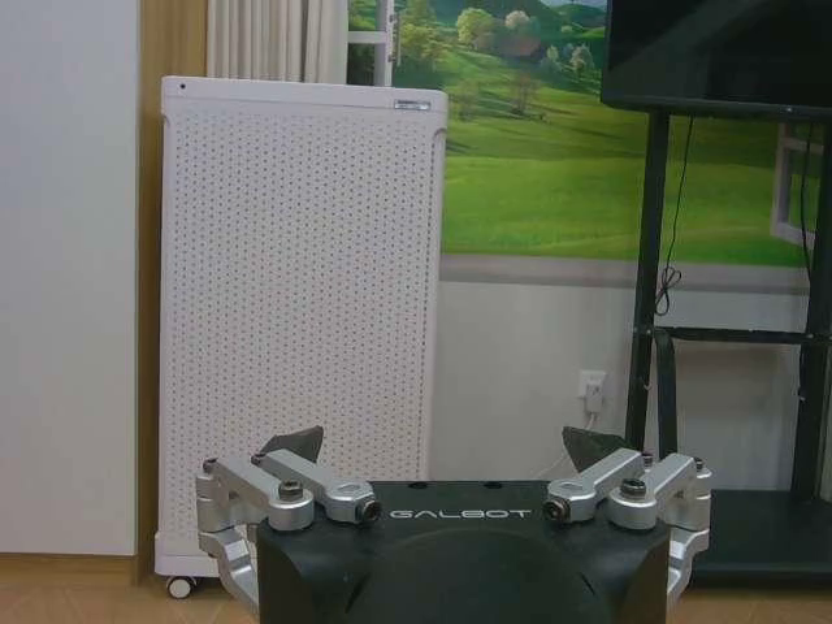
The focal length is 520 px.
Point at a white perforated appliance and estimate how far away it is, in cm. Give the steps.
Pixel: (300, 313)
Edge pixels: (162, 325), (435, 334)
Apparent size = √((435 − 162)² + (334 − 325)²) = 273 px
True size ≈ 54.6 cm
Depth = focal length × true size ÷ apparent size = 520 × 54.6 ÷ 273 = 104.0 cm
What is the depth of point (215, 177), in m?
0.999
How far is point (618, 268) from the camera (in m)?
1.552
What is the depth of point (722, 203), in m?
1.539
